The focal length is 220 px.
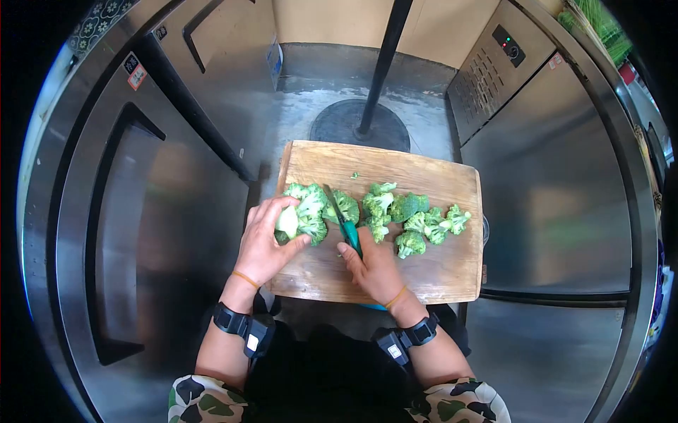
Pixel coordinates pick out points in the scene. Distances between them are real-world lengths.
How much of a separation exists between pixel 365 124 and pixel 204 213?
0.618 meters

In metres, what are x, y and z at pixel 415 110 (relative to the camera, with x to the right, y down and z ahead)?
(0.342, -0.536, 0.967)

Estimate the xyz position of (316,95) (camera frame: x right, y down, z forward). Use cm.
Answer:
(-14.9, -58.3, 91.8)

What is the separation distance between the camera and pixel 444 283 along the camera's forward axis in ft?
1.419

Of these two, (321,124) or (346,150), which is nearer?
(346,150)

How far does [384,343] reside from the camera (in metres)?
0.268

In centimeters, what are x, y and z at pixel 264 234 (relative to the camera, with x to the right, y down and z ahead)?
(-11.2, 2.4, 27.5)

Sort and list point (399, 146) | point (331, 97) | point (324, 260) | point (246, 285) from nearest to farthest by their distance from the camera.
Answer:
point (246, 285) → point (324, 260) → point (399, 146) → point (331, 97)

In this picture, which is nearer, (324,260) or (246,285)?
(246,285)

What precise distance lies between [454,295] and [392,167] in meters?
0.323

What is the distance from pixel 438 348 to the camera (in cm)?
25.4

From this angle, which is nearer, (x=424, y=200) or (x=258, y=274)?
(x=258, y=274)

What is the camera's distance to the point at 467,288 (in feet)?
1.423

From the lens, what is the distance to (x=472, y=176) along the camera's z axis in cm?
49.2

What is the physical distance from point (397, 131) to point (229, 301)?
2.884ft

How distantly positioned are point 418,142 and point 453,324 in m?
0.809

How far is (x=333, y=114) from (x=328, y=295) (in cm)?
74.6

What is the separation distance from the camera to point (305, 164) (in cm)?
45.3

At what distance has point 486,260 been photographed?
1.987 ft

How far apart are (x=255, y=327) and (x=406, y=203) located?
32.6cm

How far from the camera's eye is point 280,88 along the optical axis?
0.881 meters

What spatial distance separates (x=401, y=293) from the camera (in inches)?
11.15

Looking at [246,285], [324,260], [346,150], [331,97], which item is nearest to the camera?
[246,285]
